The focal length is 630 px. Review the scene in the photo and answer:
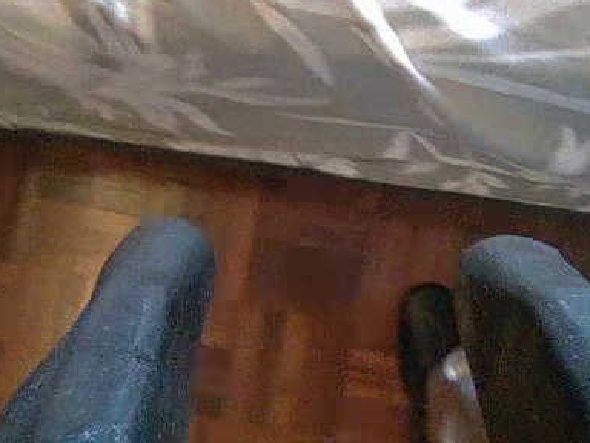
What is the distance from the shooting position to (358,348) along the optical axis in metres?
0.697

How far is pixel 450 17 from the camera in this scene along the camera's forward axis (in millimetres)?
275

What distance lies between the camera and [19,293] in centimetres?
68.7

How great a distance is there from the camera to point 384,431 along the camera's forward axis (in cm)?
69.5

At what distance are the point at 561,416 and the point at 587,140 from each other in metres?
0.333

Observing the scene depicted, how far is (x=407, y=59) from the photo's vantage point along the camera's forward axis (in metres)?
0.304

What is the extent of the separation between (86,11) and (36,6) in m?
0.025

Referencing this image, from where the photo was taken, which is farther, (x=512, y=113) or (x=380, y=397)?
(x=380, y=397)

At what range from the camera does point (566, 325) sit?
0.231ft

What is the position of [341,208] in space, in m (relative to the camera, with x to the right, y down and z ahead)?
(0.052, -0.014, 0.701)

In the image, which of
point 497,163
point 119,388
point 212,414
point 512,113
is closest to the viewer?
point 119,388

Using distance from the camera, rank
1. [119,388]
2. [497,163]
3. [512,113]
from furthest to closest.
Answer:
[497,163]
[512,113]
[119,388]

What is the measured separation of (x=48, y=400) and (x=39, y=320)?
26.93 inches

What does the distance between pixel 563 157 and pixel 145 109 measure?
10.51 inches

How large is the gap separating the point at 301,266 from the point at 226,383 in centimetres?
15.4

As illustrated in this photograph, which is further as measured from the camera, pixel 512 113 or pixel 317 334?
pixel 317 334

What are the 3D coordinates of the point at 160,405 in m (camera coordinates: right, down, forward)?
(-0.014, 0.019, 0.065)

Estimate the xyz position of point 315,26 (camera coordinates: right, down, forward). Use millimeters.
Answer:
(9, -92, 294)

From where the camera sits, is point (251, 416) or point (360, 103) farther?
point (251, 416)

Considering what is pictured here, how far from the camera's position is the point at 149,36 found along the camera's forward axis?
313 millimetres

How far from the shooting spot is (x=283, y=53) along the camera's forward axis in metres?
0.315

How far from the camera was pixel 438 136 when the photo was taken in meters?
0.382

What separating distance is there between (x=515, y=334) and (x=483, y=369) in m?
0.017
